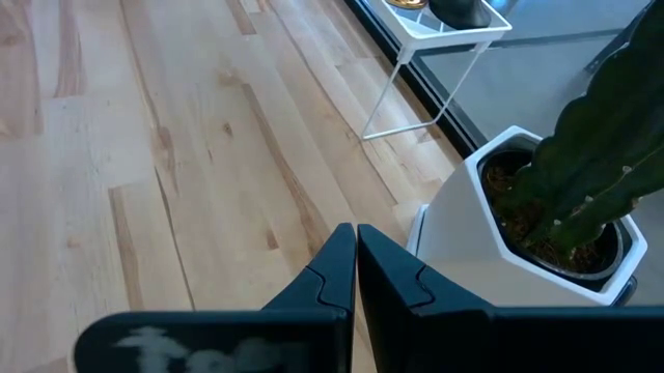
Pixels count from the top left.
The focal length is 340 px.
Camera-wise, the cactus near <540, 208> or the spot at <140, 147>, which is closer? Tell me briefly.
Should be the cactus near <540, 208>.
Depth order question: does the spot at <471, 211> come after the spot at <48, 220> going away from the camera? True or false?
False
Report the depth value at the spot at <157, 38>. Answer in a sentence.
It's about 440 mm away.
The spot at <17, 59> is how far from the camera? Tell me briefly.
372 mm from the camera.
So how far away from us is the spot at <519, 142> in this picture? Answer in a sentence.
The spot at <519, 142> sits about 270 mm away.
The spot at <491, 117>: more than 4000 mm from the lens or not? True or false?
False
Distance between the spot at <157, 38> and the cactus near <540, 208> please
Tell me briefly.
Roughly 476 mm in a straight line.
